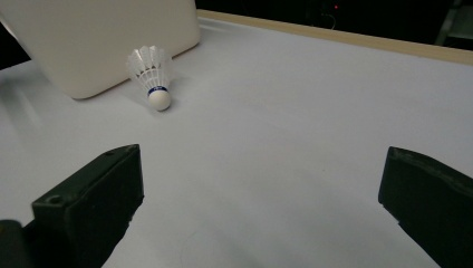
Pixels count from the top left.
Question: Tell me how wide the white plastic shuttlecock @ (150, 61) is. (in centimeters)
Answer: From the image, the width of the white plastic shuttlecock @ (150, 61) is estimated at 4.9cm.

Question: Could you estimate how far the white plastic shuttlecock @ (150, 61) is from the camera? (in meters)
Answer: The distance from the camera to the white plastic shuttlecock @ (150, 61) is 0.302m.

